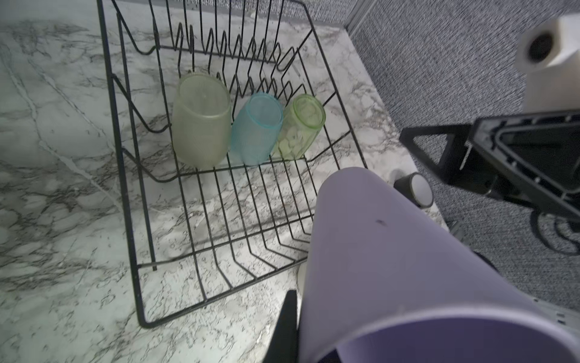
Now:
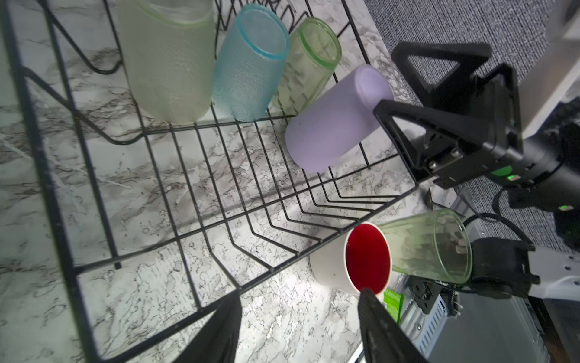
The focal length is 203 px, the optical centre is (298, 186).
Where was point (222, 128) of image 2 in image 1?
[233, 170]
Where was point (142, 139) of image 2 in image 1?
[176, 178]
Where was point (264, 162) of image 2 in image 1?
[264, 196]
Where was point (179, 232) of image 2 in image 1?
[196, 249]
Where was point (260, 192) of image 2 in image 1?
[259, 220]
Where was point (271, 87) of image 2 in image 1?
[270, 144]
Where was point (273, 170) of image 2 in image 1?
[272, 202]
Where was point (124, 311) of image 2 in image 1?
[152, 305]
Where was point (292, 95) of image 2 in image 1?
[290, 144]
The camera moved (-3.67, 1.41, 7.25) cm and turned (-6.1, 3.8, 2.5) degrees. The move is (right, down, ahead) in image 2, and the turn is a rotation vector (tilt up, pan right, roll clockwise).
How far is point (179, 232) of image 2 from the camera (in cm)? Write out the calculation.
Same point in image 1: (196, 249)
Lens distortion: small
Corrected for the turn = (196, 249) rotated by (6.1, -3.8, -2.5) degrees = (184, 232)
Shift in x = 184 − 179 = 5 px, too small to triangulate
Depth ≈ 22.8 cm
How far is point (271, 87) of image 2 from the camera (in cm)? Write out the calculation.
Same point in image 1: (270, 144)
Lens distortion: small, but non-square pixels can throw off triangulation
Depth ≈ 23.1 cm
